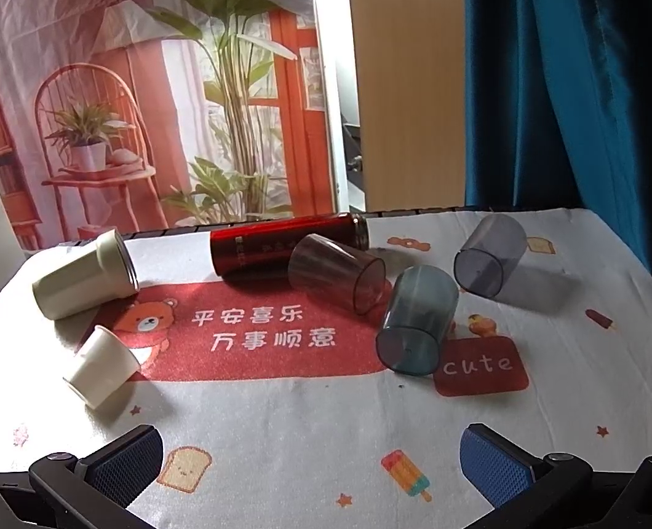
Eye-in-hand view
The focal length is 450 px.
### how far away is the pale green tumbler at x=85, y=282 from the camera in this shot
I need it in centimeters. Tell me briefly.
Somewhere near 52.4 cm.

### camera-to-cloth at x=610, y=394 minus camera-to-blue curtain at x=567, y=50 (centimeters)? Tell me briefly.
Just about -13.7 cm.

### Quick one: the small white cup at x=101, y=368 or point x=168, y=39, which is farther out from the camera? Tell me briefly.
point x=168, y=39

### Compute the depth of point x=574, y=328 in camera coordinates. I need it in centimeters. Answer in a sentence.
I'd estimate 45.0 cm.

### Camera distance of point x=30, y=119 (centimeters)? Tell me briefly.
Estimated at 116.1 cm.

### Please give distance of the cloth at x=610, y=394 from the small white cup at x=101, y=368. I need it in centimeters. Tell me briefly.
About 49.3 cm, straight-line.

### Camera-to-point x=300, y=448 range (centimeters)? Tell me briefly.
Estimated at 36.1 cm.

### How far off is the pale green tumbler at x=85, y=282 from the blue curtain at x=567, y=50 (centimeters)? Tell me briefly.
Roughly 69.3 cm.

